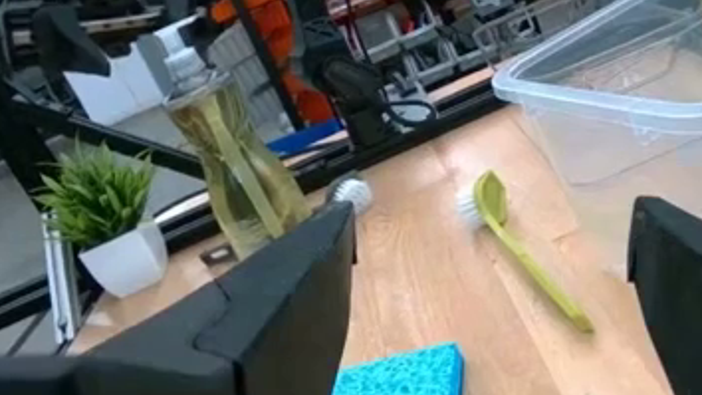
Relative to the gripper, how far over to the left or right is the blue sponge, in cm? Digits only. Positive means right.
-2.9

The blue sponge relative to the end effector axis, up/down, as seen from the wrist camera, in cm? Digits only. Positive means down.
+22.9

